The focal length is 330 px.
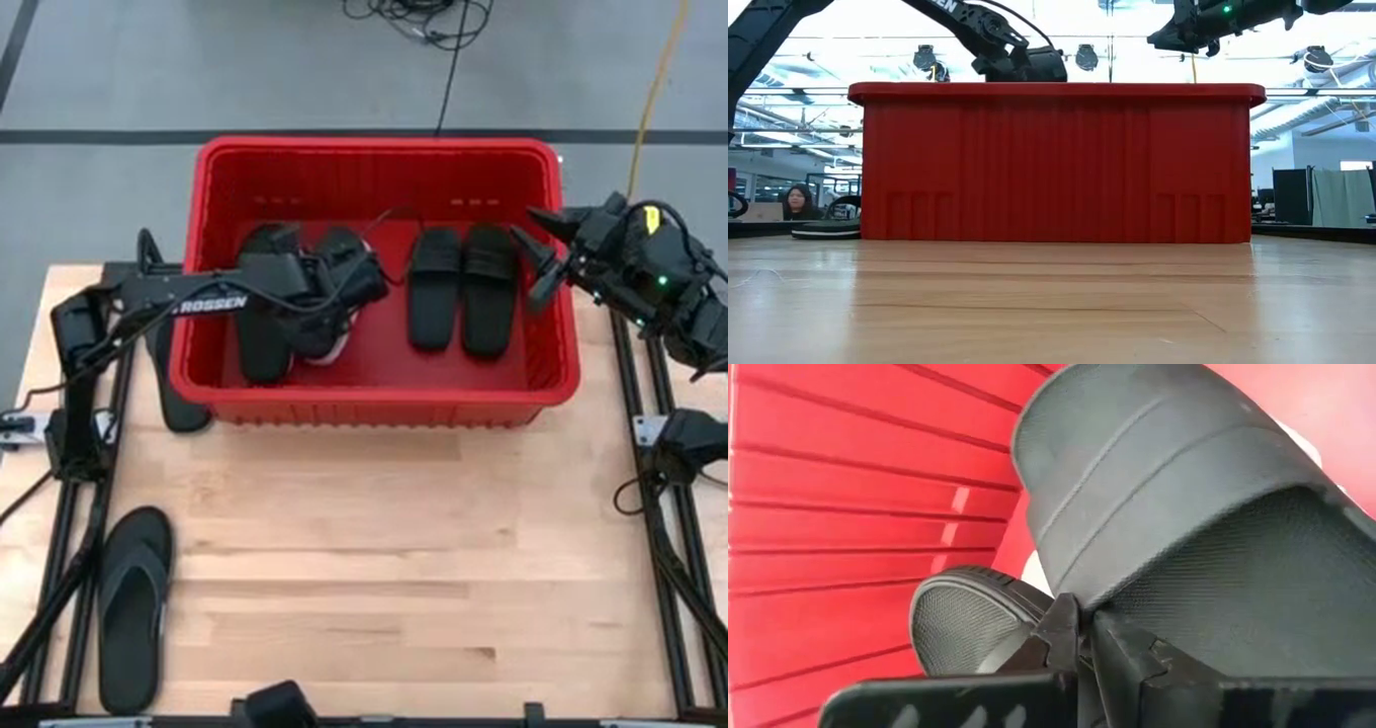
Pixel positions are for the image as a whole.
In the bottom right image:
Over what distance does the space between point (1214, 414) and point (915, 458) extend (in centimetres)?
18.4

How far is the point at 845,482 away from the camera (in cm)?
19.6

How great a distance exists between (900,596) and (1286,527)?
0.863 feet

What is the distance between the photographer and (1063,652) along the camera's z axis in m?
0.067

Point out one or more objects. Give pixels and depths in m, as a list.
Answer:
- black slide (1163, 475): 0.095 m

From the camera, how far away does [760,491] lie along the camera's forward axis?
172 millimetres

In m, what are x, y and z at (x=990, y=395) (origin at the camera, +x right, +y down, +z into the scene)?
(-0.044, -0.105, 0.223)

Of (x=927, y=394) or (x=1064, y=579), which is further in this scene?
(x=927, y=394)

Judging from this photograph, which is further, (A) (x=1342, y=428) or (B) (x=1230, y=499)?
(A) (x=1342, y=428)

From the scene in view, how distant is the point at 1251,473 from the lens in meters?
0.087

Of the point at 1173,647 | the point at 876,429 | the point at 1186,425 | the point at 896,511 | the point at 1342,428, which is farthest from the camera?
the point at 896,511

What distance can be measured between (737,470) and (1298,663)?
10.40 inches

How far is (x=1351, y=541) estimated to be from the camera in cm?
11.2

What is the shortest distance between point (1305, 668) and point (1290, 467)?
3.05 inches

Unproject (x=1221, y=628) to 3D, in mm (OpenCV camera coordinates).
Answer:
(64, 30, 125)

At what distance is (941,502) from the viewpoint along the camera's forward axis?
247 millimetres

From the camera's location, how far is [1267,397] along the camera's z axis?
0.169 meters

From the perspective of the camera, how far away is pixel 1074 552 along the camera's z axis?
10.8cm
